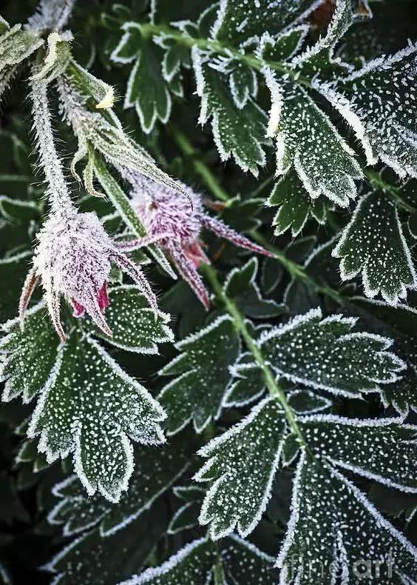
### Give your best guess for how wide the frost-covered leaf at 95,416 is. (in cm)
approx. 3 cm

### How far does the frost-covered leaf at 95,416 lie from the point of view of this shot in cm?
approx. 24 cm

